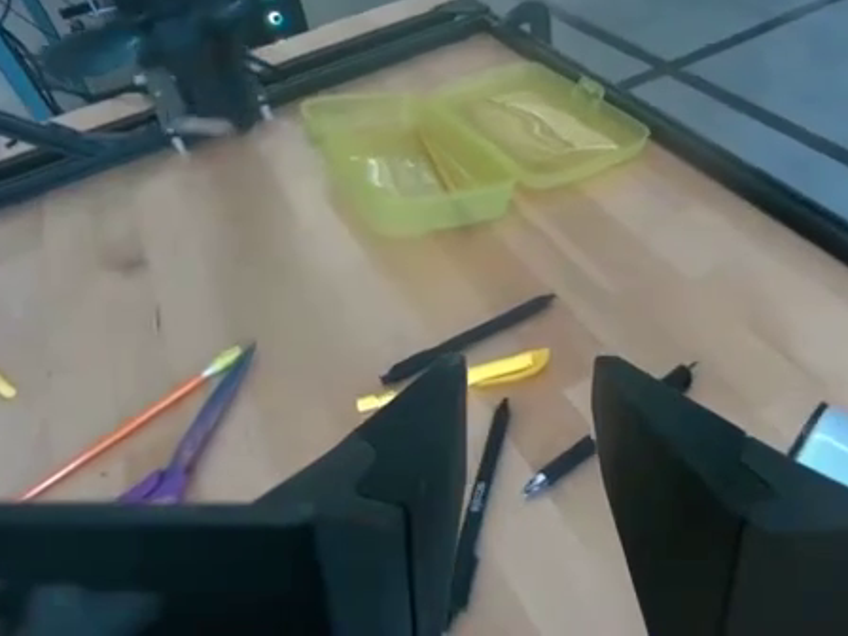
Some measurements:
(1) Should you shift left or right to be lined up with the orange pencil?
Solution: left
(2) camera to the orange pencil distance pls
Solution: approximately 46.9 cm
